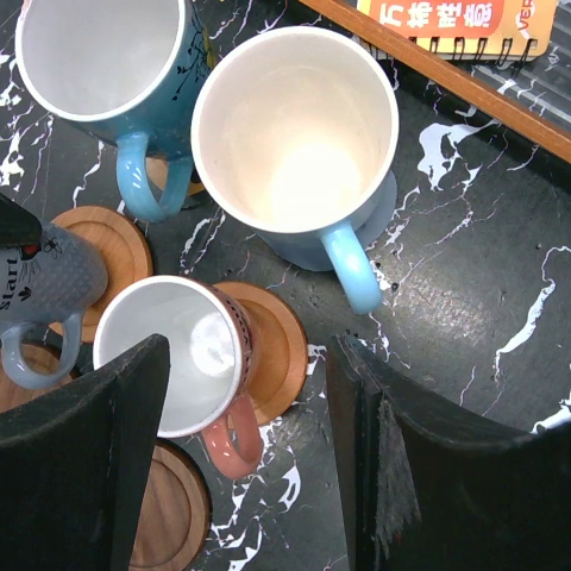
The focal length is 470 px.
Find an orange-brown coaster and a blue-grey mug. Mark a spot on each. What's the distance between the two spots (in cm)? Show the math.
Orange-brown coaster: pixel (277, 381), depth ≈ 27.8 cm
Blue-grey mug: pixel (119, 68), depth ≈ 25.7 cm
Difference in the image plane ≈ 19.8 cm
Depth difference = 27.8 - 25.7 = 2.1 cm
Total distance = √(difference in the image plane² + depth difference²) = √(19.8² + 2.1²) = 19.9 cm
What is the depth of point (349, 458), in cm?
11.0
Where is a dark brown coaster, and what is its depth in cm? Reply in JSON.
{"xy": [174, 518], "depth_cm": 28.7}
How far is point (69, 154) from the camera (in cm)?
32.1
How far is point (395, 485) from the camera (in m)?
0.074
